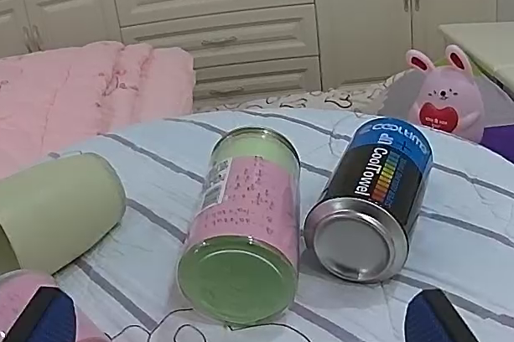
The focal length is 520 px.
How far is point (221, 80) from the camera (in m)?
2.112
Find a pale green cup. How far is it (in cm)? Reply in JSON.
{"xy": [39, 217], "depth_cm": 32.1}
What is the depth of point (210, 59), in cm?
207.2
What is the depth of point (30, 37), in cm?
203.0
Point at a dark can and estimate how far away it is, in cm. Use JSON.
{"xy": [361, 221], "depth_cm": 28.2}
